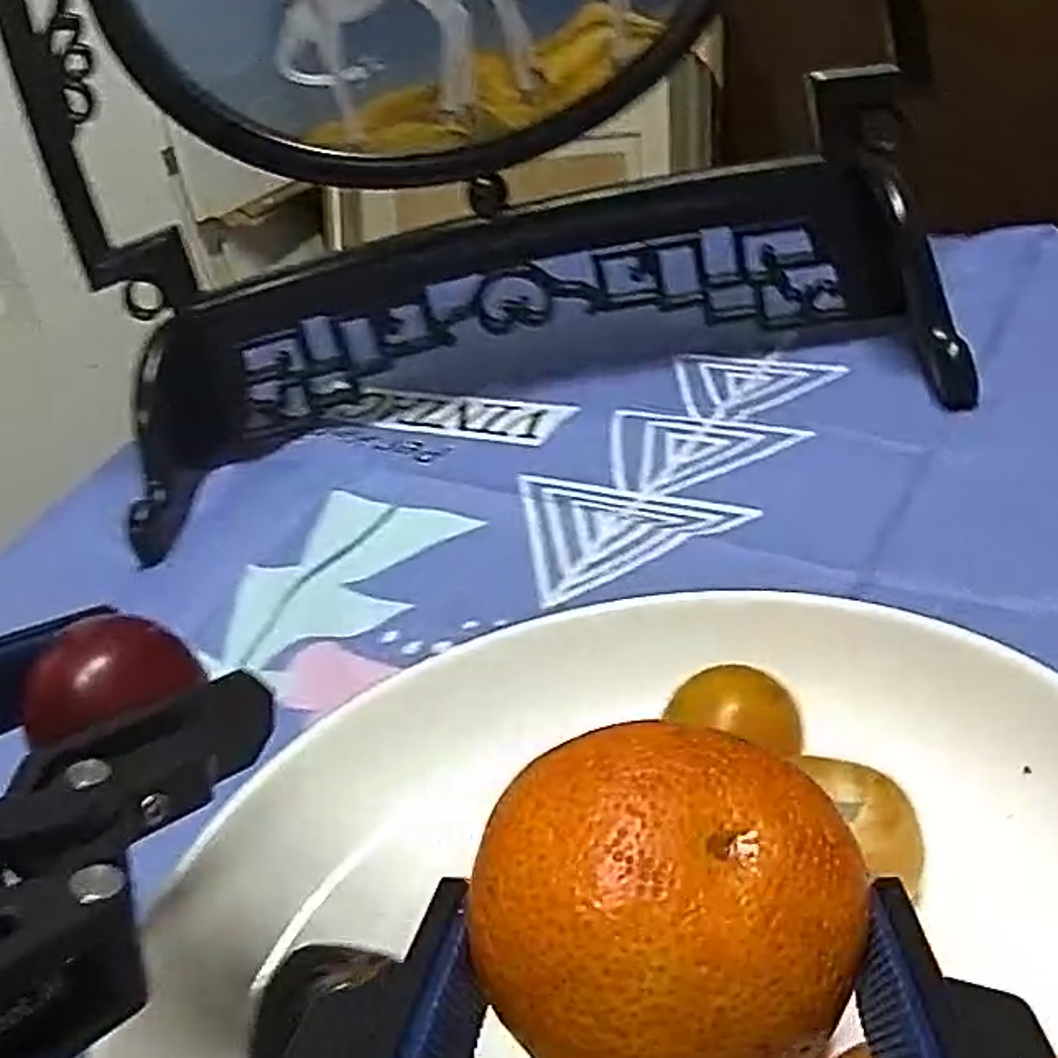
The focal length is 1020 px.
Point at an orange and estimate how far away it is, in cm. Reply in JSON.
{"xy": [668, 910], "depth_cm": 9.6}
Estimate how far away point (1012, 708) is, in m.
0.24
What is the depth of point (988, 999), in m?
0.09
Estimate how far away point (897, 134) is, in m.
0.40
